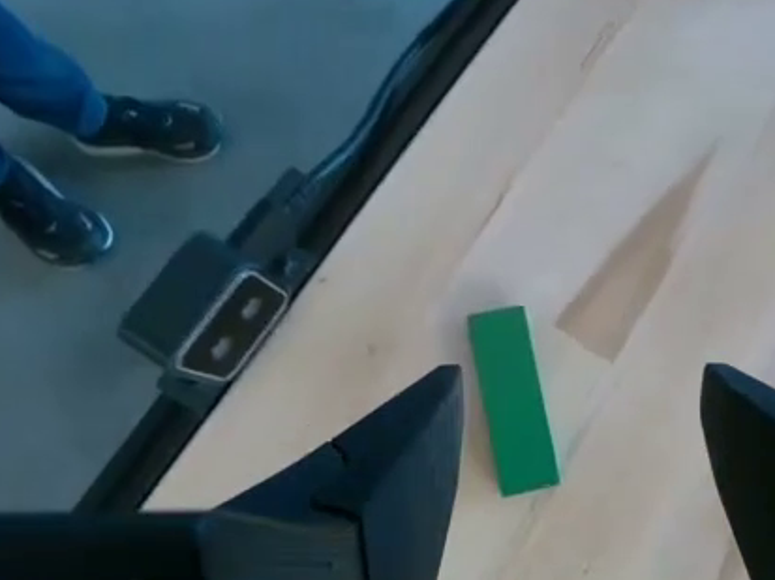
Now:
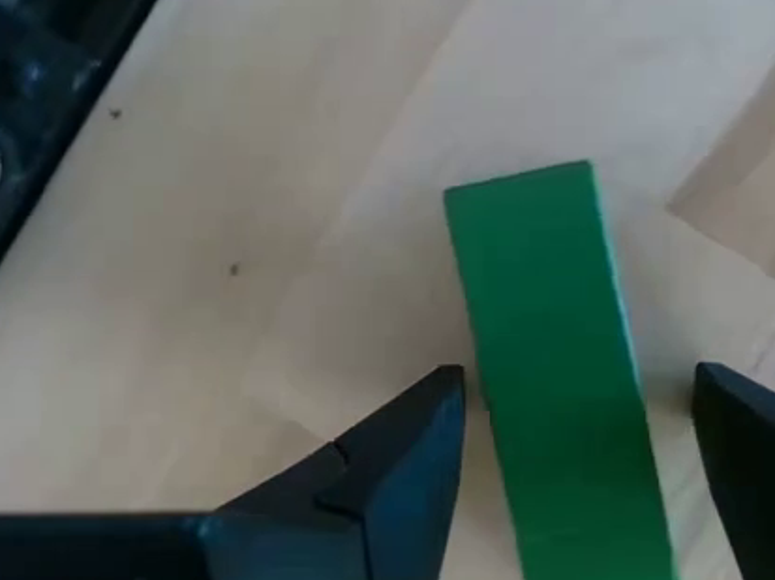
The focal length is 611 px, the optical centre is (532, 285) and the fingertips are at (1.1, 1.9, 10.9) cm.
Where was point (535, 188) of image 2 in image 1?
[503, 315]
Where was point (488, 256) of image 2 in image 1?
[486, 343]
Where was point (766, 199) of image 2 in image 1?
[593, 322]
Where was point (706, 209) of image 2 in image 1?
[570, 324]
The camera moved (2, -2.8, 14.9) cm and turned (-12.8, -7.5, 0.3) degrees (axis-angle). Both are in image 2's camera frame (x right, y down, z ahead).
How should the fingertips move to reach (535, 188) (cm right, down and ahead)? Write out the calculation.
Same point in image 1: (503, 315)
Lens distortion: small
Corrected for the turn = (503, 315) rotated by (12.8, 7.5, -0.3) degrees = (583, 177)
Parallax in x = 583 - 535 = 48 px
Pixels from centre = 583 - 532 = 51 px
Depth = (focal length * move right - pixels from centre * move ahead) / parallax = (611 * 2 - 51 * 14.9) / 48 = (1222 - 759.9) / 48 = 462.1 / 48 = 9.6 cm
Right of the camera = (x - centre x) * depth / focal length = (535 - 532) * 9.6 / 611 = 0.0 cm
Down from the camera = (y - centre y) * depth / focal length = (188 - 285) * 9.6 / 611 = -1.5 cm
From the fingertips = (right, down, depth) - fingertips = (0.0, -1.5, 9.6) - (1.1, 1.9, 10.9) = (-1.1, -3.4, -1.3) cm
Between the fingers? no
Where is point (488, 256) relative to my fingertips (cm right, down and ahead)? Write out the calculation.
Same point in image 1: (486, 343)
Lens distortion: small
Corrected for the turn = (486, 343) rotated by (12.8, 7.5, -0.3) degrees = (566, 206)
Parallax in x = 566 - 488 = 78 px
Pixels from centre = 566 - 532 = 34 px
Depth = (focal length * move right - pixels from centre * move ahead) / parallax = (611 * 2 - 34 * 14.9) / 78 = (1222 - 506.6) / 78 = 715.4 / 78 = 9.2 cm
Right of the camera = (x - centre x) * depth / focal length = (488 - 532) * 9.2 / 611 = -0.7 cm
Down from the camera = (y - centre y) * depth / focal length = (256 - 285) * 9.2 / 611 = -0.4 cm
From the fingertips = (right, down, depth) - fingertips = (-0.7, -0.4, 9.2) - (1.1, 1.9, 10.9) = (-1.8, -2.3, -1.7) cm
Between the fingers? no
